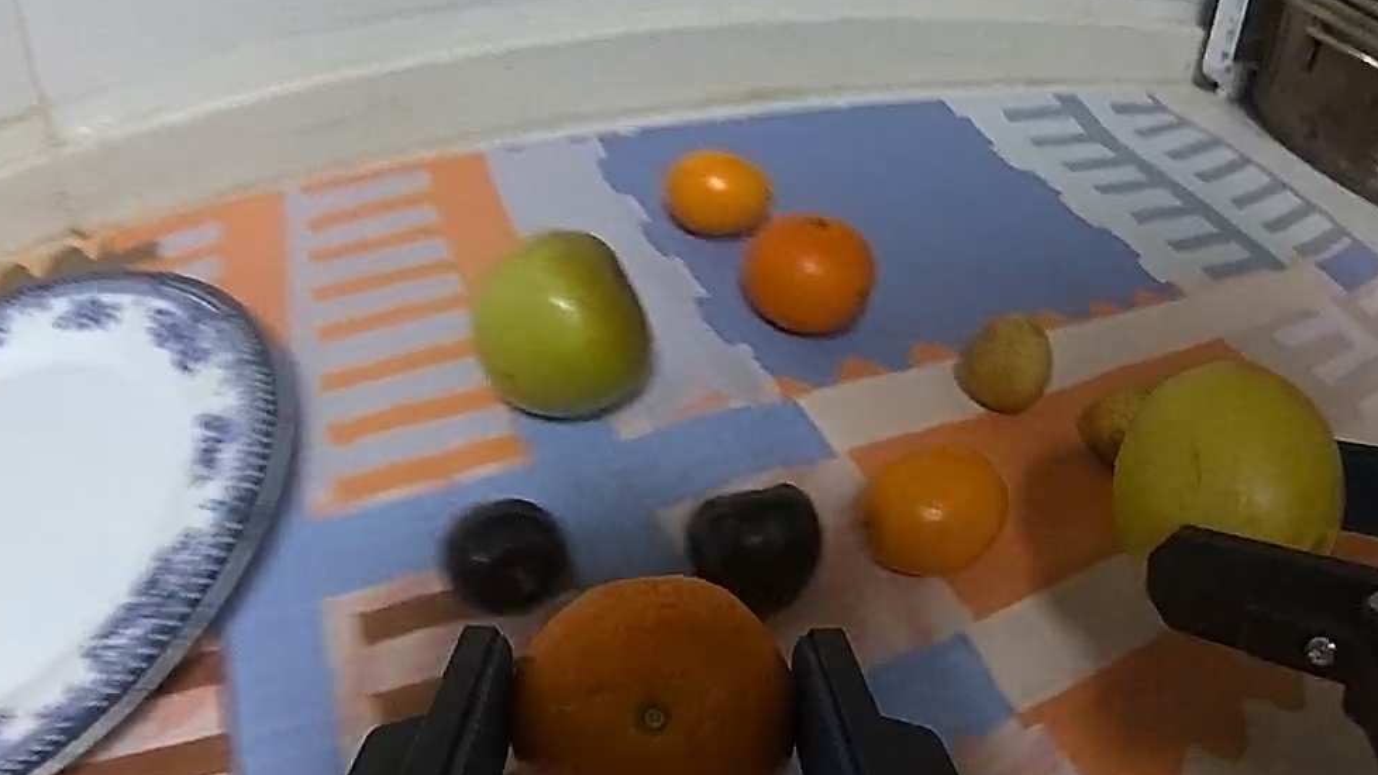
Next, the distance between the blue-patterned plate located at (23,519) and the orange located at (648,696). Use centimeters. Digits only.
20.6
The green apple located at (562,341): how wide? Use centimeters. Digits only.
4.3
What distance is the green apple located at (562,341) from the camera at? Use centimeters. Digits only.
21.4
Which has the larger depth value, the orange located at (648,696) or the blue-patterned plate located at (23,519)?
blue-patterned plate
